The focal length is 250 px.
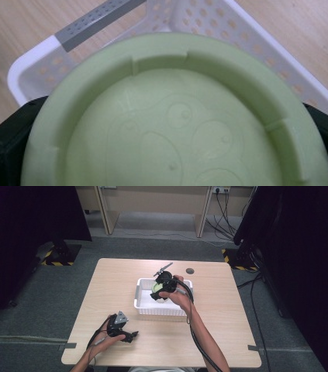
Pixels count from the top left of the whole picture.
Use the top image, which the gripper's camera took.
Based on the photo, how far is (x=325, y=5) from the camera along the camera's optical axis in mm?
301

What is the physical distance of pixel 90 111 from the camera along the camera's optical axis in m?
0.072

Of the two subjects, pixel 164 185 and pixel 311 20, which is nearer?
pixel 164 185

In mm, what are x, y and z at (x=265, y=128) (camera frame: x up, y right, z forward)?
(-11, 30, 78)

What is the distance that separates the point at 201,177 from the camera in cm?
7.0

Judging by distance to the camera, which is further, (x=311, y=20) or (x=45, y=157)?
(x=311, y=20)

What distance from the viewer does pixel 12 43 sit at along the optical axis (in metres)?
0.246

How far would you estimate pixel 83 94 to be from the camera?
0.070 metres

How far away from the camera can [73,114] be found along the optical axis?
69mm

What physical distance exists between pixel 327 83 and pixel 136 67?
0.268 m

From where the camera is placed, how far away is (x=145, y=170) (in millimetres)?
68

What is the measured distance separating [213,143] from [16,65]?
0.500ft

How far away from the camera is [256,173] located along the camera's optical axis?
73 mm

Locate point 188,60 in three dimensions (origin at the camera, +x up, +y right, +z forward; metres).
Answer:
(0.010, 0.007, 0.077)

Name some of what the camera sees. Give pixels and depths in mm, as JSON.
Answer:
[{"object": "pale green round bowl", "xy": [172, 124], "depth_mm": 73}, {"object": "grey handle strip", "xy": [99, 12], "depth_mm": 184}]

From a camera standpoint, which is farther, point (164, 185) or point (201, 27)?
point (201, 27)

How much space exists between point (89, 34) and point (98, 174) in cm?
14.4
